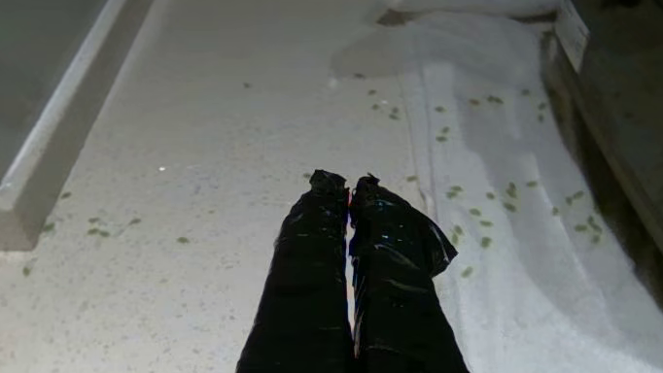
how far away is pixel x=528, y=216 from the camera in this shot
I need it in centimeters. I'd estimate 43.9 centimeters.
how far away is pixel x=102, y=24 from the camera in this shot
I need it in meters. Roughly 0.588 meters from the viewpoint.
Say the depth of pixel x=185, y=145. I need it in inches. About 20.3 inches.
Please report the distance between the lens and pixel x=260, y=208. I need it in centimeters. 45.5 centimeters.
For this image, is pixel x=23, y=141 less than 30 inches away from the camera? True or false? true
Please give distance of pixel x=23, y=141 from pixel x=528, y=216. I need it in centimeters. Just about 36.1 centimeters.
